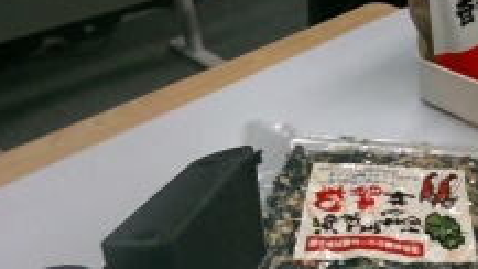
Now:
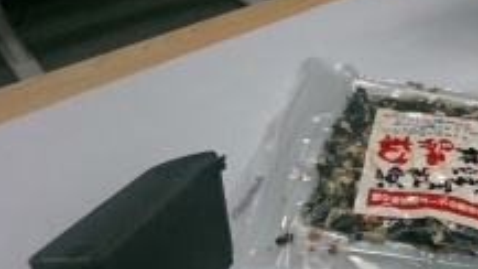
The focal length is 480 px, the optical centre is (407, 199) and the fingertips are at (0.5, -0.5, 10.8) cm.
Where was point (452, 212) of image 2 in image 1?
[381, 250]
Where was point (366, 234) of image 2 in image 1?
out of view
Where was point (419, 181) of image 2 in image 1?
[352, 226]
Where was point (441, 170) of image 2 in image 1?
[371, 214]
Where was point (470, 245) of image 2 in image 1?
out of view
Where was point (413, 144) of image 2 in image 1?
[345, 192]
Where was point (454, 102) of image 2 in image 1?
[383, 151]
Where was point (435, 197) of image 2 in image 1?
[365, 238]
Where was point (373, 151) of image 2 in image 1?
[310, 201]
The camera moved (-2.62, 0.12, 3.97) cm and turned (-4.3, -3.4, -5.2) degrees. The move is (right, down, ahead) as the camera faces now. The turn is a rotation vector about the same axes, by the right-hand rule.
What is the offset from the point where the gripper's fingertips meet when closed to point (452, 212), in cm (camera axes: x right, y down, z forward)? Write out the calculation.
In image 1: (381, 250)
Lens distortion: small
Corrected for the turn = (381, 250) rotated by (4.3, 3.4, 5.2) degrees = (407, 213)
Shift in x = 407 − 452 = -45 px
Pixels from centre = 407 − 407 = 0 px
Depth = (focal length × move right − pixels from centre × move ahead) ÷ shift = (480 × (-2.62) − 0 × 3.97) ÷ (-45) = (-1257.6 − 0) ÷ (-45) = -1257.6 ÷ (-45) = 27.9 cm
Right of the camera = (x − centre x) × depth ÷ focal length = (452 − 407) × 27.9 ÷ 480 = 2.6 cm
Down from the camera = (y − centre y) × depth ÷ focal length = (212 − 199) × 27.9 ÷ 480 = 0.8 cm
Offset = (right, down, depth) − fingertips = (2.6, 0.8, 27.9) − (0.5, -0.5, 10.8) = (2.1, 1.3, 17.1) cm
Between the fingers? no
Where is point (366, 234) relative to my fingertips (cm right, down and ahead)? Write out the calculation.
In image 1: out of view, so can't triangulate
Depth by eye ≈ 26.3 cm
Right of the camera = (x − centre x) × depth ÷ focal length = (366 − 407) × 26.3 ÷ 480 = -2.2 cm
Down from the camera = (y − centre y) × depth ÷ focal length = (234 − 199) × 26.3 ÷ 480 = 1.9 cm
Offset = (right, down, depth) − fingertips = (-2.2, 1.9, 26.3) − (0.5, -0.5, 10.8) = (-2.7, 2.4, 15.5) cm
Between the fingers? no
